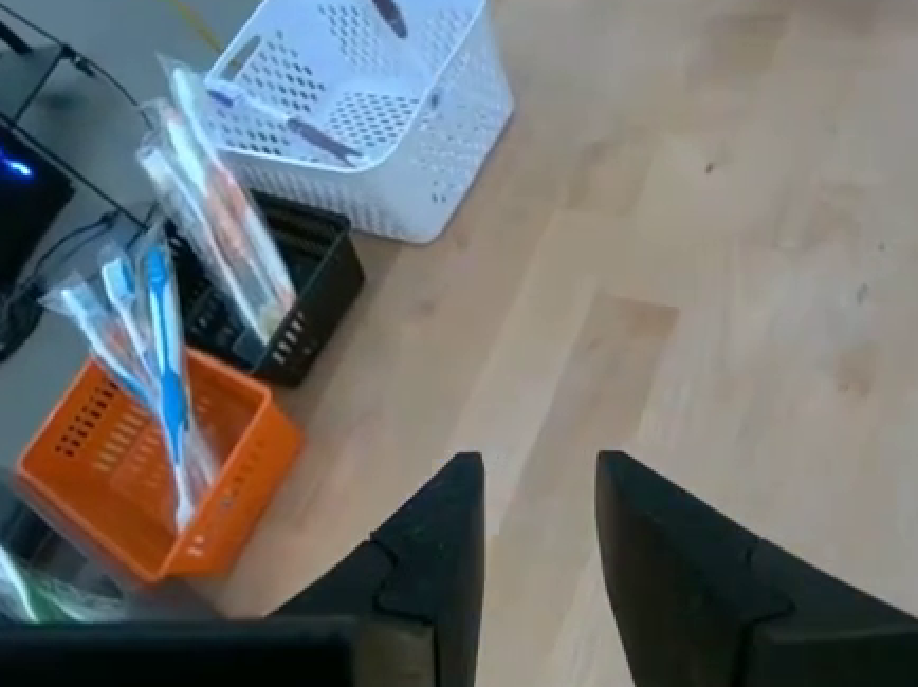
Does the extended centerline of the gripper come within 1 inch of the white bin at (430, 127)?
no
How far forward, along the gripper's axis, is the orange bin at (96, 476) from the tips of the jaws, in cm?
29.1
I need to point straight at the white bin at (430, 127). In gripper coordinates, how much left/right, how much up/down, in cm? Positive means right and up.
-3.4, 4.4
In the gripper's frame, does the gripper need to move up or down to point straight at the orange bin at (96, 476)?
down
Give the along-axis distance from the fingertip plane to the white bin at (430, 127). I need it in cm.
31.1
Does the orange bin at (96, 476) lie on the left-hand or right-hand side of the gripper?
left
